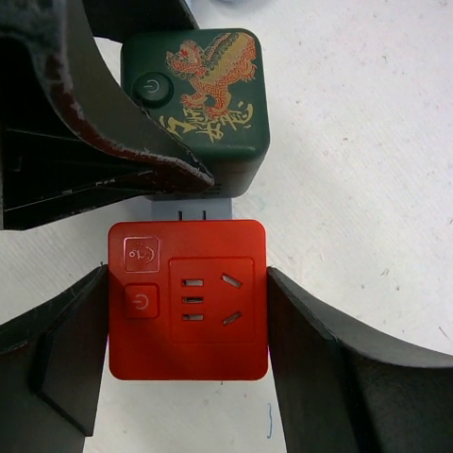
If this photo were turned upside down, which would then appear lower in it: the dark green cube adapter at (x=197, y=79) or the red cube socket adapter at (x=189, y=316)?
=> The dark green cube adapter.
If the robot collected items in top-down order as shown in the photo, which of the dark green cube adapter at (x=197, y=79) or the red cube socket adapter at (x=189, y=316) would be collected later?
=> The red cube socket adapter.
